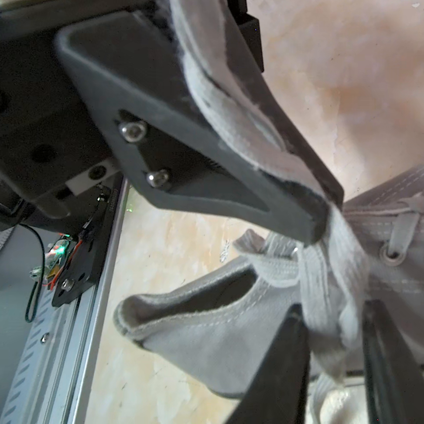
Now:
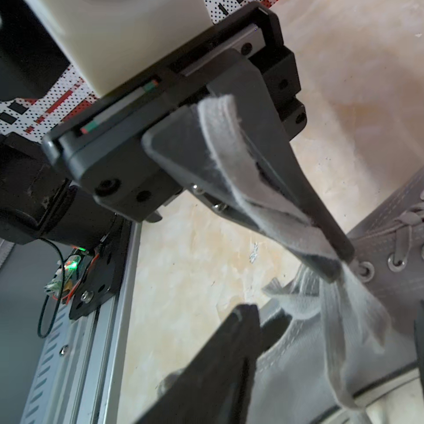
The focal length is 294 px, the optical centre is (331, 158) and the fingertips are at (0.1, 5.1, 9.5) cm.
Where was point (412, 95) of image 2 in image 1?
[403, 78]
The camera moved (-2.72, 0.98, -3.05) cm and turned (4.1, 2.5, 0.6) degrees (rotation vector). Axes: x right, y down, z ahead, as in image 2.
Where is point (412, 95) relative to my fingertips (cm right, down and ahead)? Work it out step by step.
In image 1: (403, 78)
Lens distortion: small
With the camera's turn undone = (403, 78) rotated by (-4.1, -2.5, -0.6) degrees = (388, 100)
Parallax in x = 388 - 412 = -24 px
Pixels from centre = 388 - 331 = 57 px
Depth = (focal length * move right - pixels from centre * move ahead) / parallax = (294 * (-2.72) - 57 * (-3.05)) / (-24) = (-799.68 - (-173.85)) / (-24) = -625.83 / (-24) = 26.1 cm
Right of the camera: about 7.2 cm
Down from the camera: about -5.2 cm
Offset = (right, down, depth) - fingertips = (7.2, -5.2, 26.1) - (0.1, 5.1, 9.5) = (7.1, -10.3, 16.6) cm
Is that point where the fingertips would close? no
